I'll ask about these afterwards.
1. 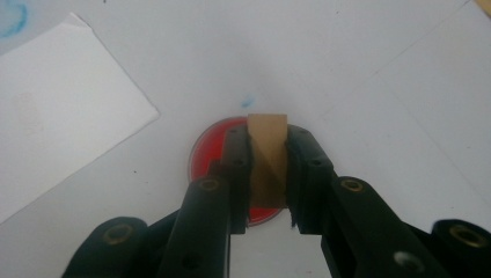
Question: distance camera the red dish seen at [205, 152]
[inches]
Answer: 7.1 in.

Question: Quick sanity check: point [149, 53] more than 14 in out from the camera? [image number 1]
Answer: No.

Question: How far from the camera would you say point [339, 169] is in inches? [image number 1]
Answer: 8.2 in.

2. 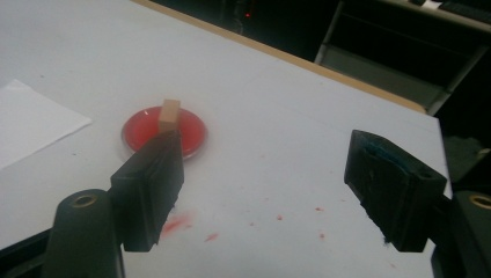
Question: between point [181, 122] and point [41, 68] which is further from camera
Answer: Point [41, 68].

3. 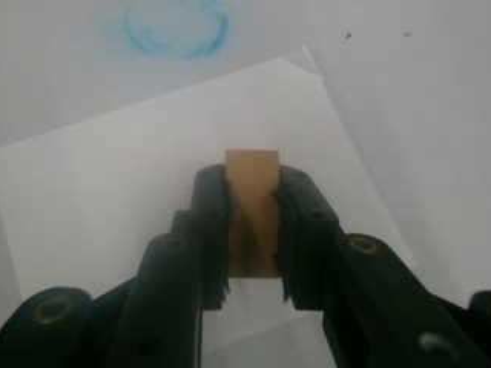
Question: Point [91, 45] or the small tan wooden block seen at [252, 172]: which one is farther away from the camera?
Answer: Point [91, 45].

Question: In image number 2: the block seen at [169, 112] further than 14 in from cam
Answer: No.

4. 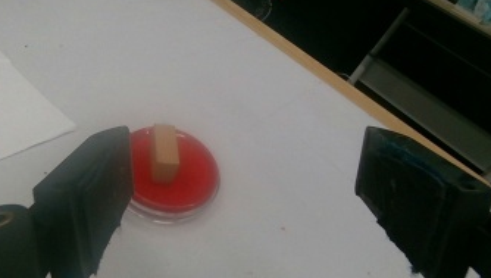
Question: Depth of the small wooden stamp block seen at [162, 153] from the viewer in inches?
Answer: 7.9 in.

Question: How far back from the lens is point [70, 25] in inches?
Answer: 12.5 in.

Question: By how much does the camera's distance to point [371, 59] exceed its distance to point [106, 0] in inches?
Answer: 48.7 in.

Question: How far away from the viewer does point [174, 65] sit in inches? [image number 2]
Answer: 14.7 in.

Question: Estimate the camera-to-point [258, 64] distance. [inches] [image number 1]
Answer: 8.5 in.

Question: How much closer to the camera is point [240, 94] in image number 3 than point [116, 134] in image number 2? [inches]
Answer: 3.7 in.

